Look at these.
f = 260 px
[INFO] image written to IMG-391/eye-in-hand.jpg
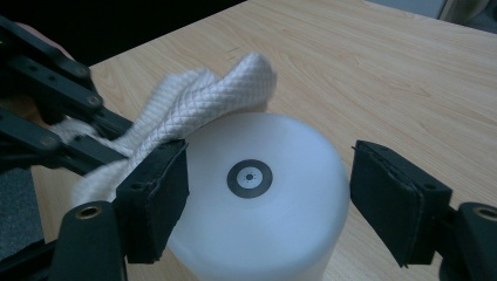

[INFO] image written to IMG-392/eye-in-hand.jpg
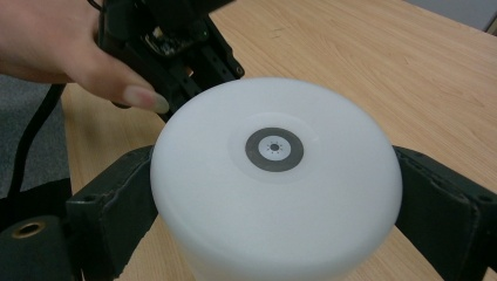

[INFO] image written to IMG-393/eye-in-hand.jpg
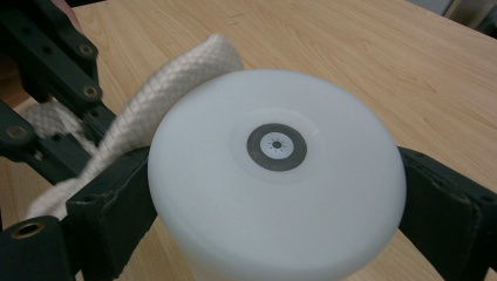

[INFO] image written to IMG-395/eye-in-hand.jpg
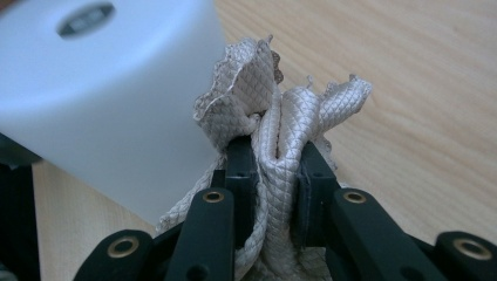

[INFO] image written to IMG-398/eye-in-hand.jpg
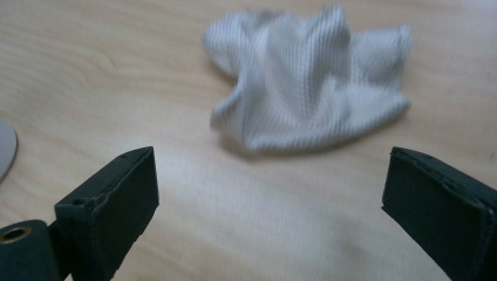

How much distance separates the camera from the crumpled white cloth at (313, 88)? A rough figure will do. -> 16 centimetres
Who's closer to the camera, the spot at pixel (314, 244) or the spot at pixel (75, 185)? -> the spot at pixel (314, 244)
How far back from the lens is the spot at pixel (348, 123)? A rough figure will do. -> 16 centimetres
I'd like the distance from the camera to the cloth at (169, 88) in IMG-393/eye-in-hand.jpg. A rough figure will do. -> 9 centimetres
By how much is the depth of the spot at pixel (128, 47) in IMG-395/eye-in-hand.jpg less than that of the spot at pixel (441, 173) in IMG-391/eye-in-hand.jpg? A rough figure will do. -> 16 centimetres
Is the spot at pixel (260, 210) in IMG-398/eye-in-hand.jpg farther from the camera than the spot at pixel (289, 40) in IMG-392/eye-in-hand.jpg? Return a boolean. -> false
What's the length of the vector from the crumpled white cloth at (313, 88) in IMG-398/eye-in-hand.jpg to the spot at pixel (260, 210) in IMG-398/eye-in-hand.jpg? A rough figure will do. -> 8 centimetres
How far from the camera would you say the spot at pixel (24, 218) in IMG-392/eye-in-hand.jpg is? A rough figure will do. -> 25 centimetres
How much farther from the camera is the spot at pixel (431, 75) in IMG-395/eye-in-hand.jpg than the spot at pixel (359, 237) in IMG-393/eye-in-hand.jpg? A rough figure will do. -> 13 centimetres
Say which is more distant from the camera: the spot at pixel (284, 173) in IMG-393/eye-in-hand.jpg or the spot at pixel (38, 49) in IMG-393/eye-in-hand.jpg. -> the spot at pixel (38, 49) in IMG-393/eye-in-hand.jpg
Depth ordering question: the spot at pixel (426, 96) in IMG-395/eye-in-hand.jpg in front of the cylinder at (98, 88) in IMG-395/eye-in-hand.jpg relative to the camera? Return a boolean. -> false
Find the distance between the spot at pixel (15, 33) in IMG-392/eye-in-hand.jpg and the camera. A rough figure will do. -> 15 centimetres
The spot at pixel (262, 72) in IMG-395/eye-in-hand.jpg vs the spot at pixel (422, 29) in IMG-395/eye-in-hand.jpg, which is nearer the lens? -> the spot at pixel (262, 72) in IMG-395/eye-in-hand.jpg
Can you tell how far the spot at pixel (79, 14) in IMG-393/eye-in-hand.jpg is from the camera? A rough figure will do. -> 37 centimetres
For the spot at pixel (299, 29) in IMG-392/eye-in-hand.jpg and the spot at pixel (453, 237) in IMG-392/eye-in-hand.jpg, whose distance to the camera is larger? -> the spot at pixel (299, 29) in IMG-392/eye-in-hand.jpg
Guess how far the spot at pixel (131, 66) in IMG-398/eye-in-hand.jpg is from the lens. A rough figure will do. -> 21 centimetres
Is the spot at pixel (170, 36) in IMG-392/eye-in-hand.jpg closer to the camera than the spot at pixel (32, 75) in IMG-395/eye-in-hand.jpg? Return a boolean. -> false
